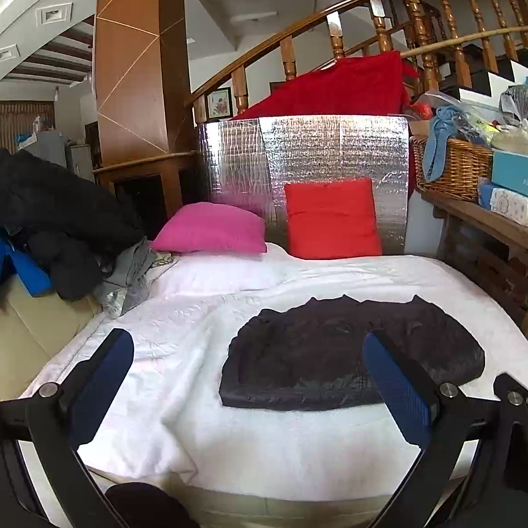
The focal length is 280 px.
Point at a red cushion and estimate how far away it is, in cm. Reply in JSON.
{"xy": [331, 217], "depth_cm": 111.8}
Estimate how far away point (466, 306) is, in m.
0.590
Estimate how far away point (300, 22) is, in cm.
99.3
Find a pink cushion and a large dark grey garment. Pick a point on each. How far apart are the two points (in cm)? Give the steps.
Pink cushion: pixel (201, 225), depth ~ 91.5 cm
Large dark grey garment: pixel (298, 358), depth ~ 45.6 cm
Gap in the image plane ~ 36.3 cm
Depth gap = 91.5 - 45.6 = 45.9 cm
Distance = sqrt(gap in the image plane**2 + depth gap**2) = sqrt(36.3**2 + 45.9**2) = 58.5 cm
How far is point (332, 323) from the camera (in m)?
0.557
